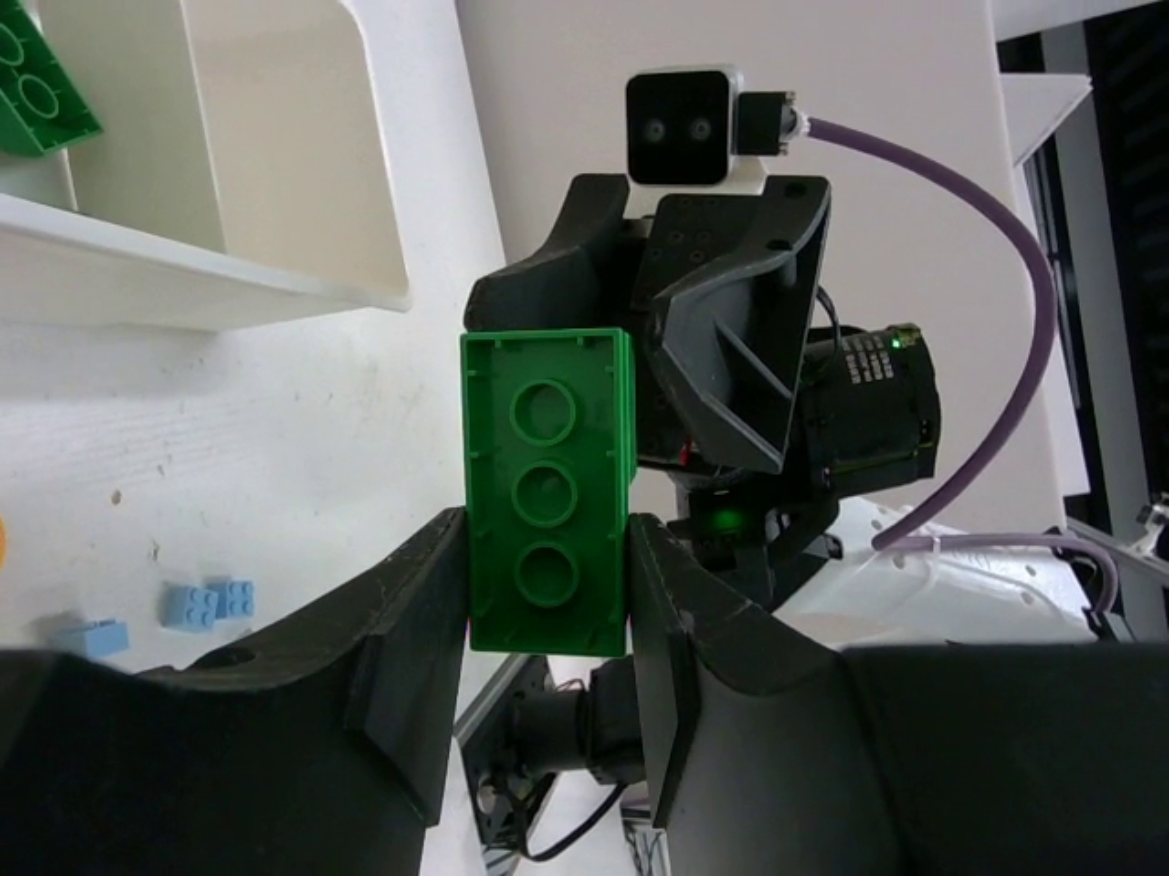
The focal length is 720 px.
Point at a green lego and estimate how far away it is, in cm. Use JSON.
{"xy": [545, 393], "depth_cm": 14.2}
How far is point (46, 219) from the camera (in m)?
0.155
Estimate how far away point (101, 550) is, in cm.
25.6
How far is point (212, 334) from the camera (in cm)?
33.0
